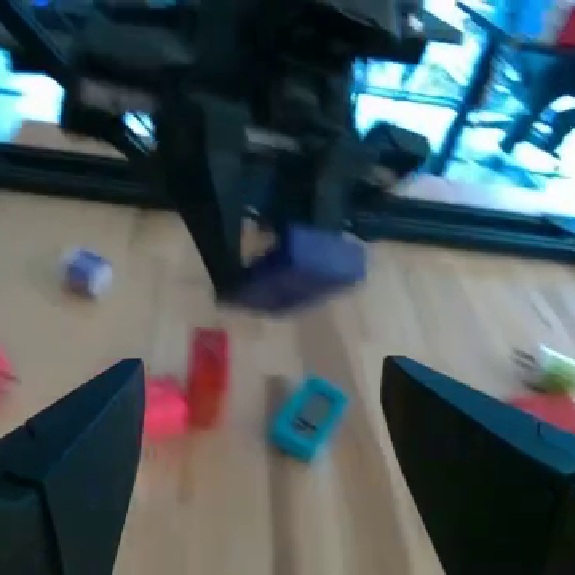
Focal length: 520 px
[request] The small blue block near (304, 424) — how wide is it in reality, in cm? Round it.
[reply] 4
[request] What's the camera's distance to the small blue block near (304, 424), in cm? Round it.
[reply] 37
